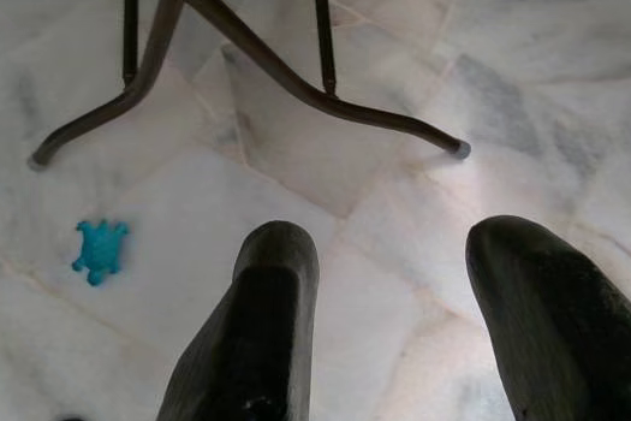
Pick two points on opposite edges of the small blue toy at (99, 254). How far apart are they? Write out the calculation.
Real size ~ 9.2 cm
Edge pixels: (96, 286), (103, 220)
Size in pixels = sqrt((103 - 96)**2 + (286 - 220)**2) = 66 px
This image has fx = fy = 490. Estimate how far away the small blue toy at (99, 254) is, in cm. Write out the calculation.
Depth = focal length * real size / size in pixels = 490 * 9.2 / 66 = 68.3 cm
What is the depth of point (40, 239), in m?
0.683
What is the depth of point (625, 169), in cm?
74.9
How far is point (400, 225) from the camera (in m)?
0.701
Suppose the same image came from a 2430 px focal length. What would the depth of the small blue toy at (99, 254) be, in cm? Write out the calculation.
Depth = focal length * real size / size in pixels = 2430 * 9.2 / 66 = 338.7 cm
